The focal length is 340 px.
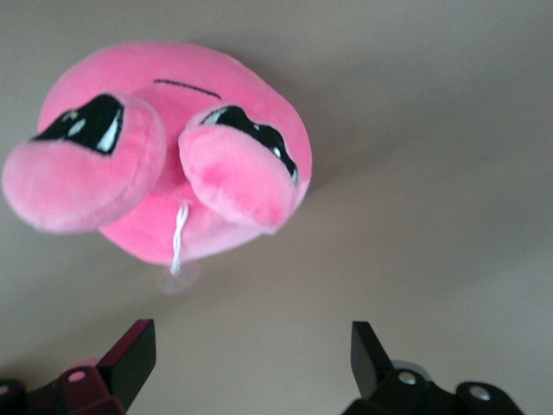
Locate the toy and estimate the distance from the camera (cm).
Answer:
[165,165], 14.9 cm

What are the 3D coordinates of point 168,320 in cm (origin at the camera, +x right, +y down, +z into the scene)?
(-12.1, 12.3, 36.7)

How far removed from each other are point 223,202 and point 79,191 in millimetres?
50

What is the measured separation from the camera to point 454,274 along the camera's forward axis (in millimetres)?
378

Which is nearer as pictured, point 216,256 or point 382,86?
point 382,86

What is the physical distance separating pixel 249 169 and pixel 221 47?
0.195 metres

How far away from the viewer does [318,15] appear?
0.909 feet

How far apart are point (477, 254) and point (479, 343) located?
0.431ft

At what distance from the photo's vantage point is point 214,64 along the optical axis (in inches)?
7.82

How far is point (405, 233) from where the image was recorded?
13.97 inches

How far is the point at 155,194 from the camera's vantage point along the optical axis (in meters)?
0.168

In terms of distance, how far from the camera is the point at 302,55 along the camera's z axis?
0.287m

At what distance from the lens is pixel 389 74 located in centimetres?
29.8

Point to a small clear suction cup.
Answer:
(177,277)

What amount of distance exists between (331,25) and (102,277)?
32.5 cm

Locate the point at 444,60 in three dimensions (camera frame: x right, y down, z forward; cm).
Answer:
(14.9, -13.3, 29.8)

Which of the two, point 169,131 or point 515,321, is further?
point 515,321

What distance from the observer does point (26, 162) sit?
0.117 m

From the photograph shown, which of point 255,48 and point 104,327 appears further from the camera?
point 104,327
